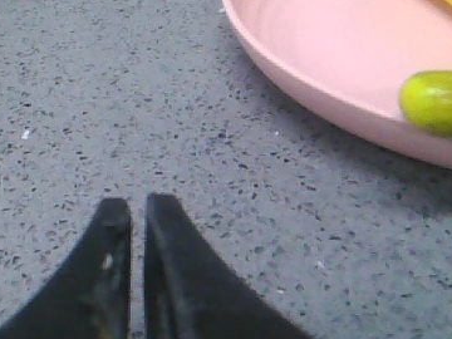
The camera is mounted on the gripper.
Alignment to the plate at (321, 26), two components please: lateral and vertical. (Unit: cm) -> right by 8.3; up by 0.6
The plate at (321, 26): still ahead of the fingertips after they advance 20 cm in the direction they face? -> no
